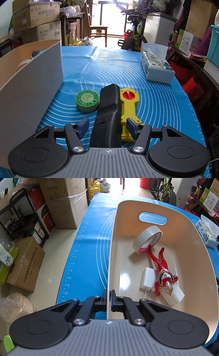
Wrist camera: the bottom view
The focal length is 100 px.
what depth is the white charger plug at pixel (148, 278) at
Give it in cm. Approximately 21.1 cm.
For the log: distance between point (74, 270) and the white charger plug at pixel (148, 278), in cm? Best guess: 17.2 cm.
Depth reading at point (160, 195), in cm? It's 71.8 cm away.
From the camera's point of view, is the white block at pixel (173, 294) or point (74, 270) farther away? Probably point (74, 270).
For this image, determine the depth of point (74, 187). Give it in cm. Approximately 61.0 cm.
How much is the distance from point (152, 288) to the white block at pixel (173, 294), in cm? It comes to 4.9 cm.
